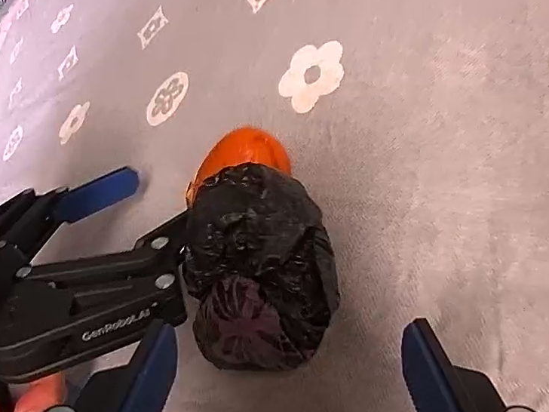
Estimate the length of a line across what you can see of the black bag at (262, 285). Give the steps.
Actual size ≈ 8.4 cm
Opposite edges: (239, 165), (278, 369)
Apparent size = √((278 − 239)² + (369 − 165)²) = 208 px
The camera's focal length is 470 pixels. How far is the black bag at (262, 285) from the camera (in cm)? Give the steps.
Depth = focal length × actual size / apparent size = 470 × 8.4 / 208 = 19.0 cm
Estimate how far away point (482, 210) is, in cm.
18.0
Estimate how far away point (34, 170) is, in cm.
44.1
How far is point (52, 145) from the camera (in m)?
0.435
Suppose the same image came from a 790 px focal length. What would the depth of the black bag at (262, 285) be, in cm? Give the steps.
Depth = focal length × actual size / apparent size = 790 × 8.4 / 208 = 31.9 cm
